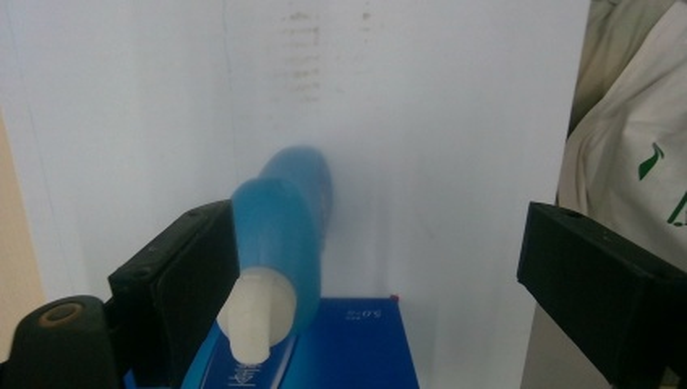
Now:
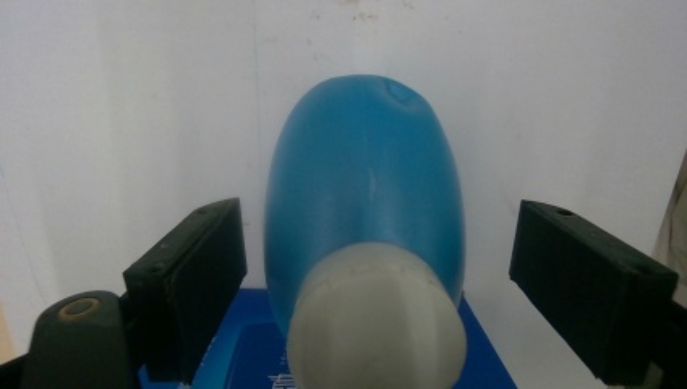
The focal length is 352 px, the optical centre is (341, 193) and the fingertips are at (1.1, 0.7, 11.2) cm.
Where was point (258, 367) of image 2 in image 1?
[223, 369]
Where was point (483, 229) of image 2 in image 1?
[410, 248]
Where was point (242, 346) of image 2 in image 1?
[216, 348]
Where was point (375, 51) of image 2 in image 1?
[317, 122]
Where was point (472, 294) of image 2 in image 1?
[405, 300]
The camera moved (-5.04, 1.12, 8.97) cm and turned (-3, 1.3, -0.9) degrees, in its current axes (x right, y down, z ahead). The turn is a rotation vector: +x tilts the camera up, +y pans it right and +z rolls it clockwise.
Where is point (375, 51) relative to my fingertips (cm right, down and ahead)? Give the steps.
Match in image 1: (317, 122)
Lens distortion: small
Corrected for the turn = (317, 122) rotated by (3, -1.3, 0.9) degrees = (310, 102)
Disparity in x = 310 - 375 = -65 px
Pixels from centre = 310 - 341 = -31 px
Depth = (focal length * move right - pixels from centre * move ahead) / disparity = (352 * (-5.04) - (-31) * 8.97) / (-65) = (-1774.08 - (-278.07)) / (-65) = -1496.01 / (-65) = 23.0 cm
Right of the camera: about 2.2 cm
Down from the camera: about -9.4 cm
From the fingertips = (right, down, depth) - fingertips = (2.2, -9.4, 23.0) - (1.1, 0.7, 11.2) = (1.1, -10.1, 11.8) cm
Between the fingers? no
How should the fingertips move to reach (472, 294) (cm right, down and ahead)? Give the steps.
Match in image 1: (405, 300)
Lens distortion: small
Corrected for the turn = (405, 300) rotated by (3, -1.3, 0.9) degrees = (394, 281)
Disparity in x = 394 - 472 = -78 px
Pixels from centre = 394 - 341 = 53 px
Depth = (focal length * move right - pixels from centre * move ahead) / disparity = (352 * (-5.04) - 53 * 8.97) / (-78) = (-1774.08 - 475.41) / (-78) = -2249.49 / (-78) = 28.8 cm
Right of the camera = (x - centre x) * depth / focal length = (472 - 341) * 28.8 / 352 = 10.7 cm
Down from the camera = (y - centre y) * depth / focal length = (294 - 193) * 28.8 / 352 = 8.3 cm
From the fingertips = (right, down, depth) - fingertips = (10.7, 8.3, 28.8) - (1.1, 0.7, 11.2) = (9.6, 7.6, 17.6) cm
Between the fingers? no
